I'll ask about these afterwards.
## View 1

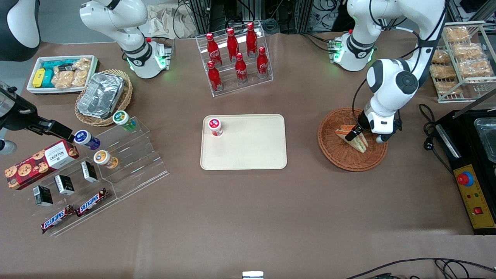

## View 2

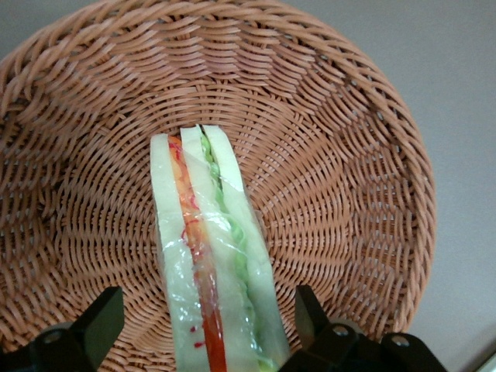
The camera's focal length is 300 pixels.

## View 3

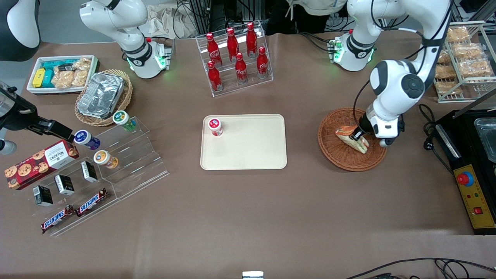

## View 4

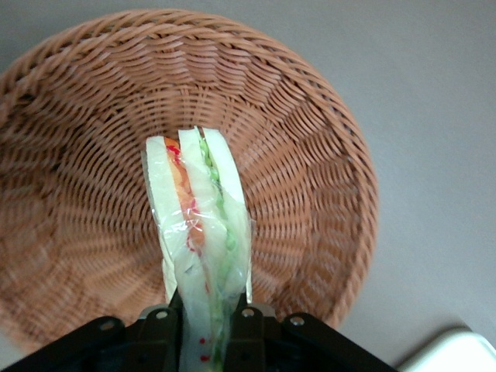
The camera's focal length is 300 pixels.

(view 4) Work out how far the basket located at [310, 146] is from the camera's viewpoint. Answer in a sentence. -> The basket located at [310, 146] appears at a camera distance of 23.4 cm.
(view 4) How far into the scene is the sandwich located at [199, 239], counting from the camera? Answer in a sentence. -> The depth at the sandwich located at [199, 239] is 14.1 cm.
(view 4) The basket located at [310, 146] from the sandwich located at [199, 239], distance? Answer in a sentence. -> The straight-line distance between the basket located at [310, 146] and the sandwich located at [199, 239] is 12.9 cm.
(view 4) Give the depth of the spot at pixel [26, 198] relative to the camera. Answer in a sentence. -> The camera sees the spot at pixel [26, 198] at a depth of 22.3 cm.
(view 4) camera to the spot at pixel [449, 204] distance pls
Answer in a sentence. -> The distance between the lens and the spot at pixel [449, 204] is 28.5 cm.
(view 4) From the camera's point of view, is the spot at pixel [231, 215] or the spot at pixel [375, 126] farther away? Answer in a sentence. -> Out of the spot at pixel [375, 126] and the spot at pixel [231, 215], the one further from the camera is the spot at pixel [375, 126].
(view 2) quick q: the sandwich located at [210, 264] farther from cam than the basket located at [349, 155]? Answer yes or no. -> no
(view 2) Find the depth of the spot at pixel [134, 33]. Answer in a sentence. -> Looking through the camera, the spot at pixel [134, 33] is about 15.7 cm away.
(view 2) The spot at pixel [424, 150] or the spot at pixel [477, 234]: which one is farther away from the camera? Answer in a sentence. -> Out of the spot at pixel [424, 150] and the spot at pixel [477, 234], the one further from the camera is the spot at pixel [477, 234].
